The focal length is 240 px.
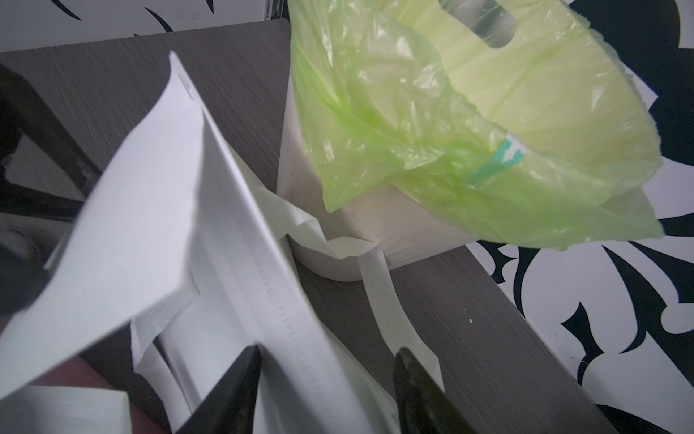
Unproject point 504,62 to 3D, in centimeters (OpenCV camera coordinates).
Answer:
(18.2, -15.7, 26.0)

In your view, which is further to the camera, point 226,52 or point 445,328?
point 226,52

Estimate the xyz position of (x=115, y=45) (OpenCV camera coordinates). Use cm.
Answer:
(-37.0, -27.4, 41.0)

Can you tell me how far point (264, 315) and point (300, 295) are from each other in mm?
20

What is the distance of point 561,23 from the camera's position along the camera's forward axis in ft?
0.728

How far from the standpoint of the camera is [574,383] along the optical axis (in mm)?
427

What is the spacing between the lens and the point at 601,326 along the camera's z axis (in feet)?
1.294

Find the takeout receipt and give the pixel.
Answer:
(124, 233)

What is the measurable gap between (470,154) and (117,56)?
564mm

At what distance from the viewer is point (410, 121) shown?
0.100 m

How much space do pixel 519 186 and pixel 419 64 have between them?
0.197 ft

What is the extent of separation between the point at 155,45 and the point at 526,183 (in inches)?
23.31

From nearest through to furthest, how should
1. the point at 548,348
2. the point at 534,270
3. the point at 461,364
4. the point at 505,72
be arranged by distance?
the point at 505,72 < the point at 461,364 < the point at 534,270 < the point at 548,348

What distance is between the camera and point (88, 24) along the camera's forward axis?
41.5cm

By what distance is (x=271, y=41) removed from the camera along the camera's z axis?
54.5 cm

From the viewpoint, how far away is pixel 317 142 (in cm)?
13.0

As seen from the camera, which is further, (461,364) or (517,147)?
(461,364)

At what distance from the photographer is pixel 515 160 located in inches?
3.57
